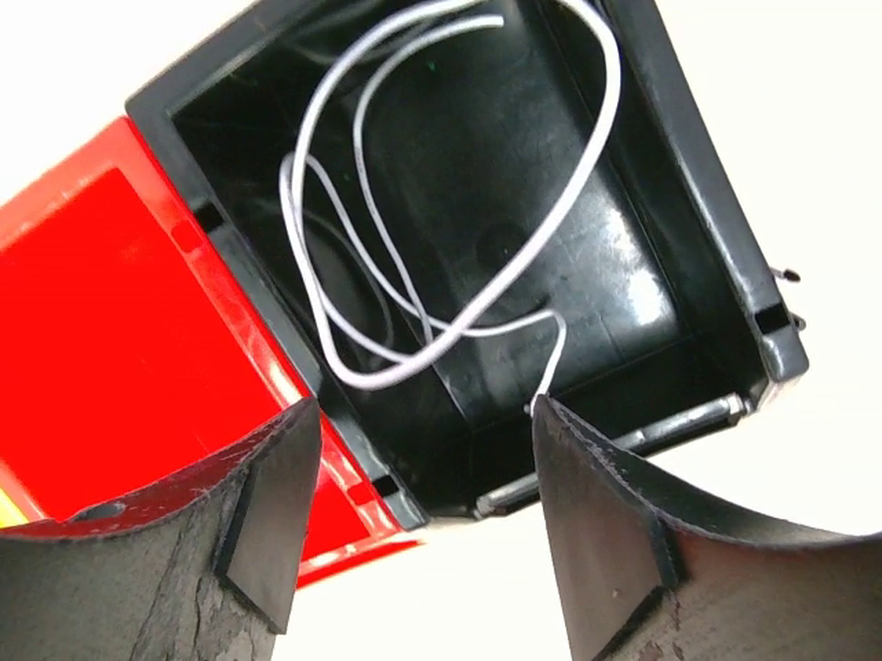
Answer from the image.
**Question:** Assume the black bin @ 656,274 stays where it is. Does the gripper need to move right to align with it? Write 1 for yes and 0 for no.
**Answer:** 1

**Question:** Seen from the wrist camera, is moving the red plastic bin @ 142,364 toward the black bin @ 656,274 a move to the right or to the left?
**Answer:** right

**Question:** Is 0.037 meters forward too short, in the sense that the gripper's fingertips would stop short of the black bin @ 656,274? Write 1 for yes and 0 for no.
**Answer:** 1

